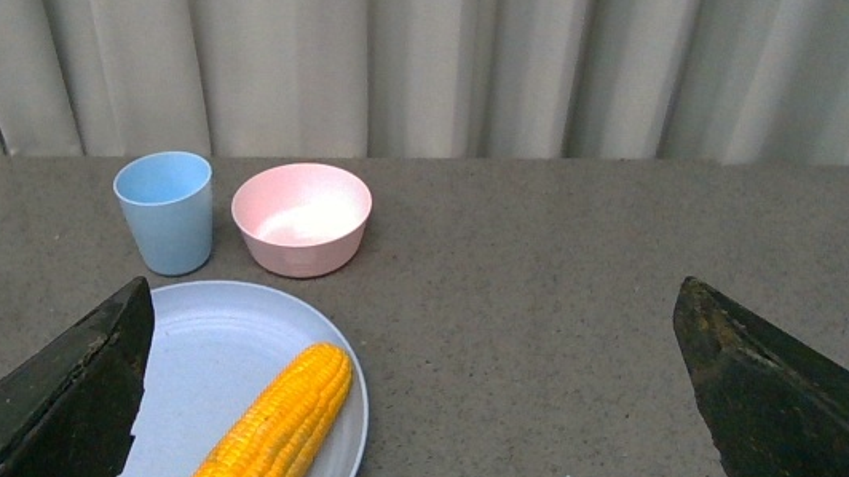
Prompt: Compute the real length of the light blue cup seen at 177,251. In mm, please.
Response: Probably 103 mm.

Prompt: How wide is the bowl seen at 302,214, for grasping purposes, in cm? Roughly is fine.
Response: About 12 cm across.

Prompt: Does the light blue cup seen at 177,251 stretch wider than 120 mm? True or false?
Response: False.

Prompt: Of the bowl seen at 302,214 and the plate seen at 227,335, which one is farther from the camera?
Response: the bowl

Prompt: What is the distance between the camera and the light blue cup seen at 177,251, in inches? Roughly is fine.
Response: Looks like 21 in.

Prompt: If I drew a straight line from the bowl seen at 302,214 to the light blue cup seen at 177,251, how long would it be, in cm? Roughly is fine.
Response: About 13 cm apart.

